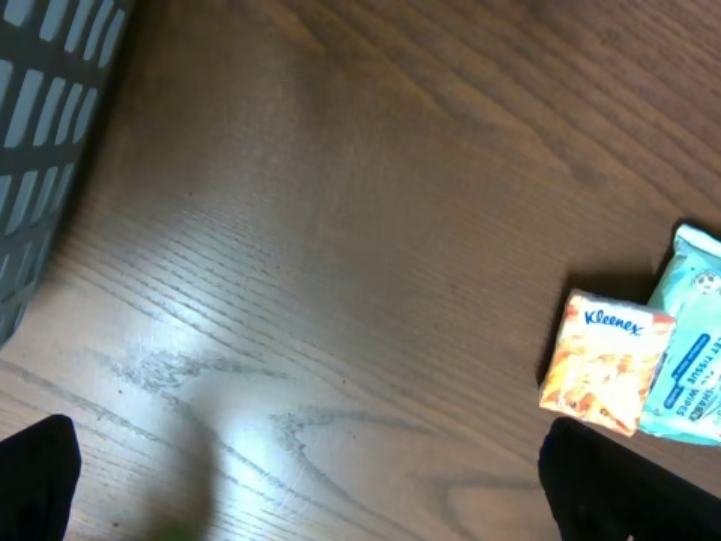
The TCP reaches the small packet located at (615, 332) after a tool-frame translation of 17.9 cm to the right, 8.3 cm down and 16.7 cm forward.
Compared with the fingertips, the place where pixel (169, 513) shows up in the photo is lower.
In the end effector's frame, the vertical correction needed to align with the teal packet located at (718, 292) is 6.3 cm down.
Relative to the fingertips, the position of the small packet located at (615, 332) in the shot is higher.
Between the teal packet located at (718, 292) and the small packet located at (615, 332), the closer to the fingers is the small packet.
